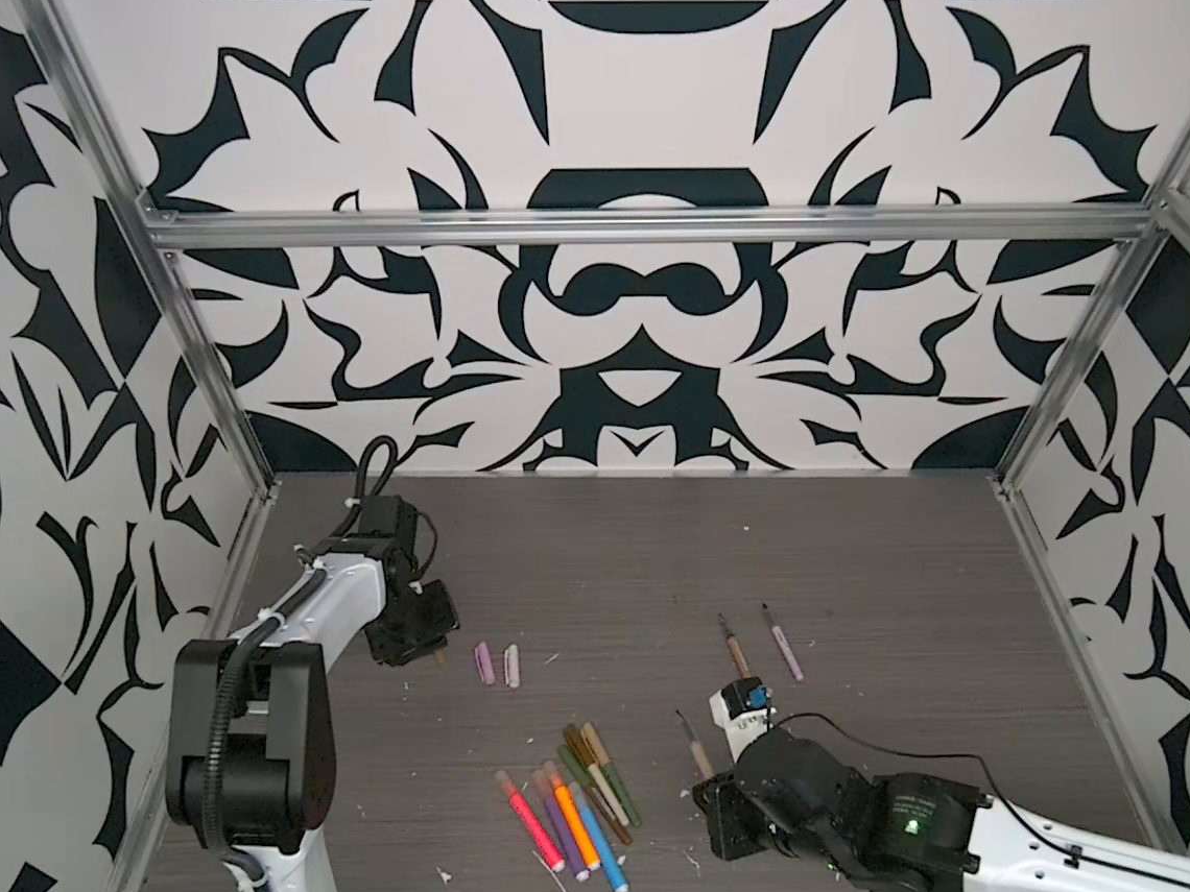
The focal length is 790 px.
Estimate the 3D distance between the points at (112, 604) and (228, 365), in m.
0.386
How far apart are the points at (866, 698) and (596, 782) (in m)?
0.361
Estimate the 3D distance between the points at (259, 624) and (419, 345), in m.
0.635
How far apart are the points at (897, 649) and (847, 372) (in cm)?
40.4
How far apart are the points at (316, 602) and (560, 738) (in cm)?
42.0
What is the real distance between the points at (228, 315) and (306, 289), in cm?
11.9
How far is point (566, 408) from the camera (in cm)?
117.5
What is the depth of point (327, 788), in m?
0.564
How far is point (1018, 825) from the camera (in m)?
0.519
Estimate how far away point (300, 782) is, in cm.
51.4
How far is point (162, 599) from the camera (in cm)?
101.8
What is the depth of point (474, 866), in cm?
86.1
